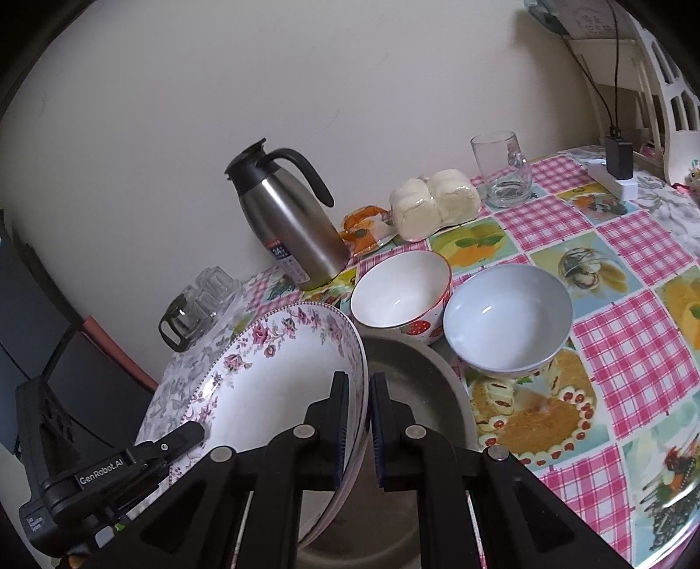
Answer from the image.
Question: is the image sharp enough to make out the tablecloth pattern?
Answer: Yes, the tablecloth pattern is clear enough to make out.

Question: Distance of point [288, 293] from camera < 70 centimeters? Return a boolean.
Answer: true

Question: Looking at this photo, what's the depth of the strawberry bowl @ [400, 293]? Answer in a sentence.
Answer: The camera sees the strawberry bowl @ [400, 293] at a depth of 32.6 centimeters.

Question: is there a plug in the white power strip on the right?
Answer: Yes, a black one

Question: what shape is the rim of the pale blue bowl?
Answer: Round

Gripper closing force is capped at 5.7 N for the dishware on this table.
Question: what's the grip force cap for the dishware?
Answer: 5.7 N

